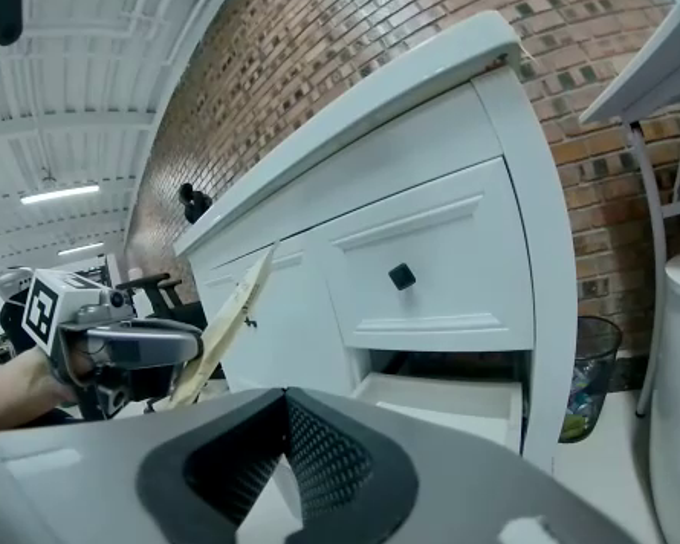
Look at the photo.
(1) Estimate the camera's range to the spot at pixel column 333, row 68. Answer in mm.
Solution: 732 millimeters.
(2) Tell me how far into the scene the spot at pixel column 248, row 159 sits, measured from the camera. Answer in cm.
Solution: It's about 111.3 centimeters away.
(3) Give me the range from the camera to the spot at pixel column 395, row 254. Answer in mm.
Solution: 322 millimeters from the camera.
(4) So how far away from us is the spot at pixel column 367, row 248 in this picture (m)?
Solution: The camera is 0.343 meters from the spot at pixel column 367, row 248.
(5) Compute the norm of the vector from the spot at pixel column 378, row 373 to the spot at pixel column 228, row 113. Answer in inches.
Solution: I get 59.8 inches.
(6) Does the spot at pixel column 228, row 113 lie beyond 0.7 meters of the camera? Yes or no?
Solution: Yes.
